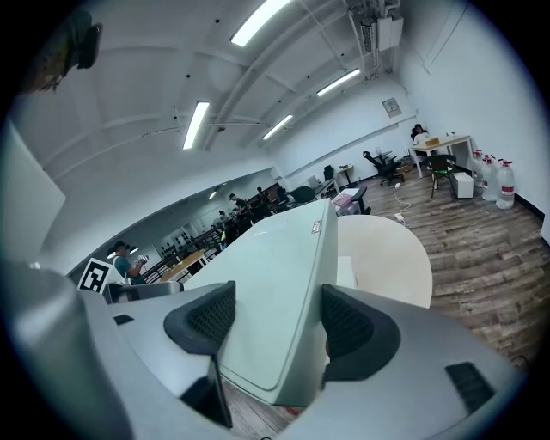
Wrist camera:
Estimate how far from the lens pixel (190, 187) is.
Depth: 322.8 centimeters.
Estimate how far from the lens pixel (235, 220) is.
Depth: 302.1 centimeters.
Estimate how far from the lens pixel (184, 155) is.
Depth: 312.8 centimeters.
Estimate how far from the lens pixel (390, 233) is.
Depth: 44.2 centimeters.
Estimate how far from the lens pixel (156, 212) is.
Depth: 266.1 centimeters.
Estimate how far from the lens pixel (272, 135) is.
Depth: 471.2 centimeters.
